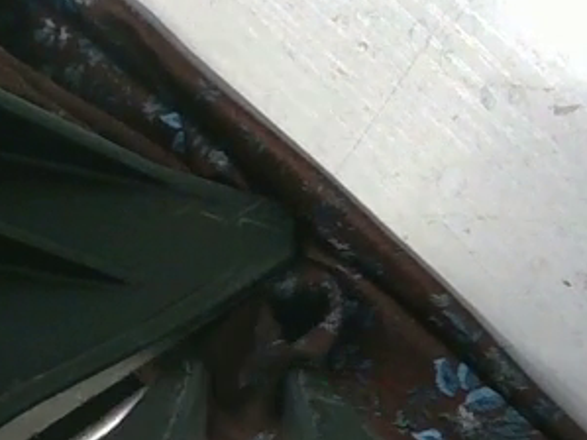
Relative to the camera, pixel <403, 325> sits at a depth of one hundred fifty-four millimetres.
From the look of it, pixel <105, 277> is one hundred thirty-six millimetres from the camera.
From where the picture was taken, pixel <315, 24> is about one hundred fifty millimetres away.
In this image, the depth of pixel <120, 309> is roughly one hundred thirty-five millimetres.
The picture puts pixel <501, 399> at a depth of one hundred forty-nine millimetres.
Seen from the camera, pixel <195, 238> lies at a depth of one hundred forty-eight millimetres.
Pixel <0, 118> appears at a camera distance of one hundred thirty-seven millimetres.
